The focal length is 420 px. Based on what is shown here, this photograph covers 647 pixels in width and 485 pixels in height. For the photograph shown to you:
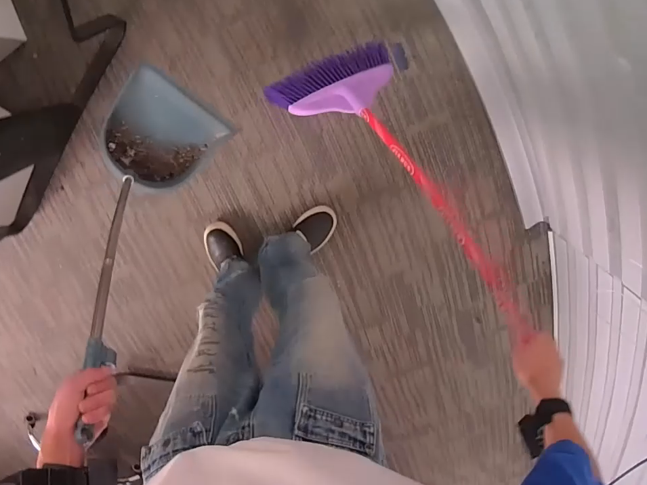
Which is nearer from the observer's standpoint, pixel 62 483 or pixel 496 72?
pixel 62 483

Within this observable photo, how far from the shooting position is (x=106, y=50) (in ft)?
3.283

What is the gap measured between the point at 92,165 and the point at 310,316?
873 millimetres

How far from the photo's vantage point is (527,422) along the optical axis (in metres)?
0.492

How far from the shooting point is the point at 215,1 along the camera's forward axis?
100.8 cm

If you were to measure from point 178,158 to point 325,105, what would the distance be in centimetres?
35.6

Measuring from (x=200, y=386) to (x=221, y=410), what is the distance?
2.71 inches

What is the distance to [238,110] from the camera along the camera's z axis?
3.662 ft

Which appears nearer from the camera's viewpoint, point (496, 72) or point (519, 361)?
point (519, 361)

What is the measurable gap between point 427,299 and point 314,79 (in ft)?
2.579

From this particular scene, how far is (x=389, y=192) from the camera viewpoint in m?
1.219

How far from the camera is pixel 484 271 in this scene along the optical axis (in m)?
1.335

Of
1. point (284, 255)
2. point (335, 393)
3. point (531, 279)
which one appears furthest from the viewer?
point (531, 279)

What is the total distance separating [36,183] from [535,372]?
1392 millimetres

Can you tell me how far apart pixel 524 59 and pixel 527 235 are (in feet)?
1.966

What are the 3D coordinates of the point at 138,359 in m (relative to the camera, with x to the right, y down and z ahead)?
(-0.657, 0.426, 1.355)

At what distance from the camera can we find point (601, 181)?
80.6 cm

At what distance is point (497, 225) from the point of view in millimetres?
1277

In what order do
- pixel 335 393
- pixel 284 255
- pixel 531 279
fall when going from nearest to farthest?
pixel 335 393
pixel 284 255
pixel 531 279

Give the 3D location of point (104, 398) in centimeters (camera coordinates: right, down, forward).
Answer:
(-23.8, 17.5, 39.5)

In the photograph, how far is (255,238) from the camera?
1.211 metres

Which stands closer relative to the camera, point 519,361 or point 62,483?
point 62,483

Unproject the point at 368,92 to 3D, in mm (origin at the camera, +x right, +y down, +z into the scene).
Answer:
(107, -331, 883)
